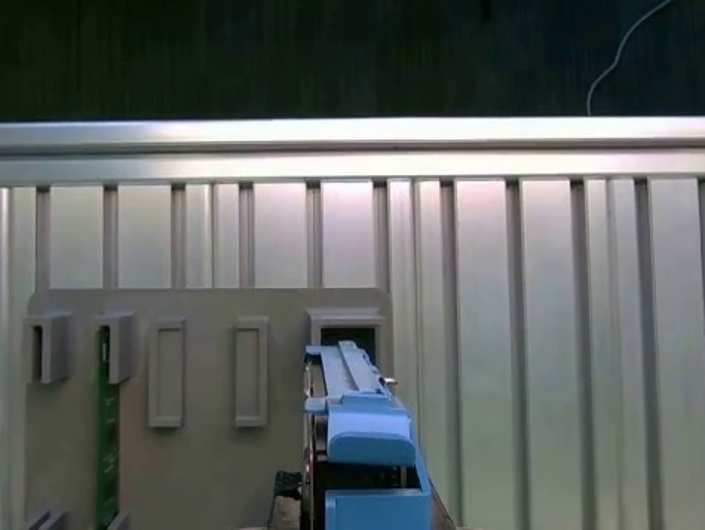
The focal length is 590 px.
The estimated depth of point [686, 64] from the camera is 1236 mm.
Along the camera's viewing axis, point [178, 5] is 1144 mm out.
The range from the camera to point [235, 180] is 341 mm.
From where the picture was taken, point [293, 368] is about 332 mm away.
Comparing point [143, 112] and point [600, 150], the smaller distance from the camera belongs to point [600, 150].
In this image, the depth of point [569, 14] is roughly 1214 mm.
